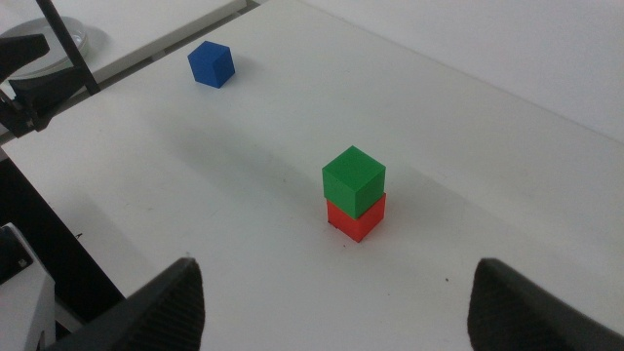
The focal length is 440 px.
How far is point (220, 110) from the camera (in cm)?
70.3
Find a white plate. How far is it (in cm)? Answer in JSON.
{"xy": [55, 61], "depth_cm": 77.4}
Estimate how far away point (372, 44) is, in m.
0.812
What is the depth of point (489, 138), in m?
0.642
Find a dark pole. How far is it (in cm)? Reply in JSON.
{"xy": [74, 57], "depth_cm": 69.1}
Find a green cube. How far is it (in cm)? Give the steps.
Position in the image: (354, 174)
Endpoints: (330, 163), (377, 199)
Size in the image = √((377 − 330)² + (199 − 163)²) = 59 px
Real size ≈ 6.8 cm
Distance = focal length × real size / size in the image = 440 × 6.8 / 59 = 50.7 cm
